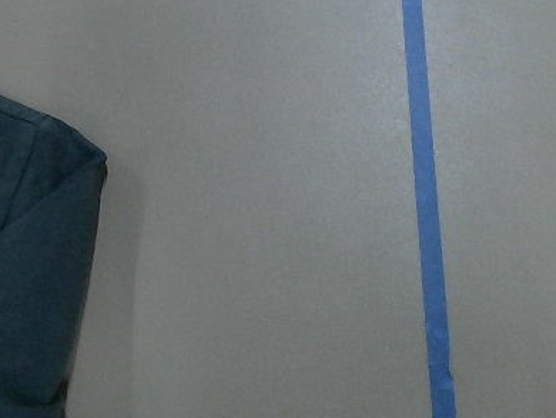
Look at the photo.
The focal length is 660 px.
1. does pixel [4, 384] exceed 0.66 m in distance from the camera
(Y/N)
N
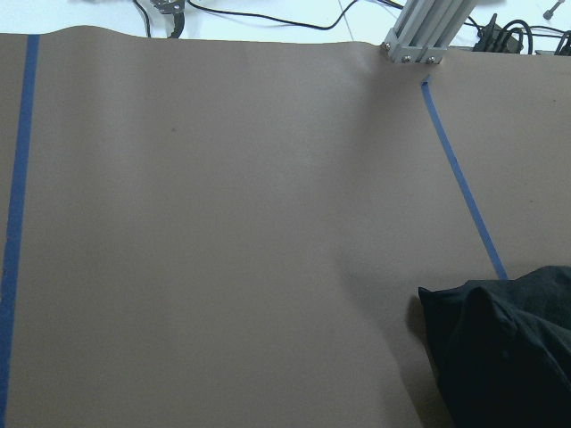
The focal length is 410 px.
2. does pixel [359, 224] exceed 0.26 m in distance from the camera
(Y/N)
Y
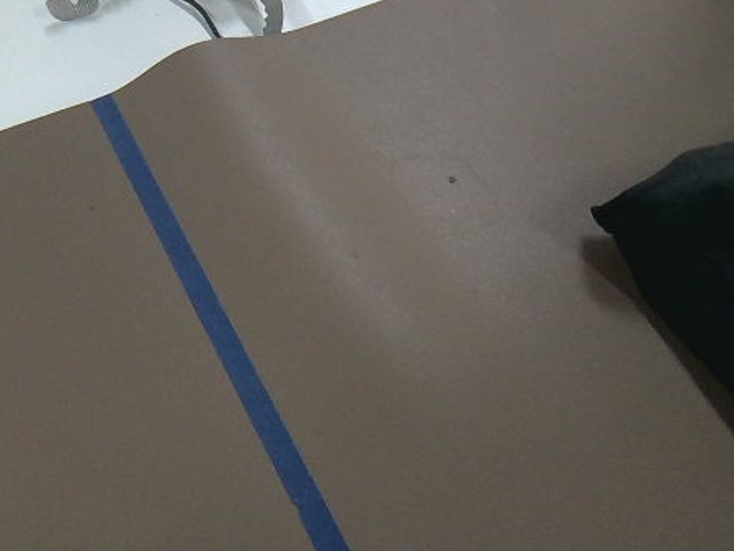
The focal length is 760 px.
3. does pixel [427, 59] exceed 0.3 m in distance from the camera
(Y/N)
Y
